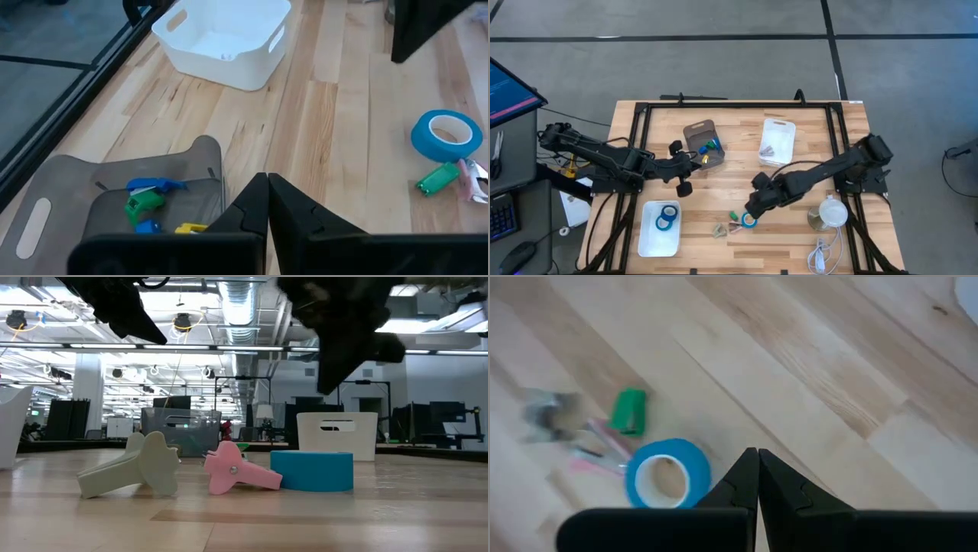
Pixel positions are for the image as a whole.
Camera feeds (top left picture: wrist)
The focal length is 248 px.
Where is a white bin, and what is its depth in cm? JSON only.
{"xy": [225, 38], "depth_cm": 47.7}
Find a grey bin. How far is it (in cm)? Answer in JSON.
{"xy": [103, 213], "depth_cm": 30.3}
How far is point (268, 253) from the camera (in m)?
0.255
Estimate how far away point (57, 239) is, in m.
0.260
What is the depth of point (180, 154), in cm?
27.8
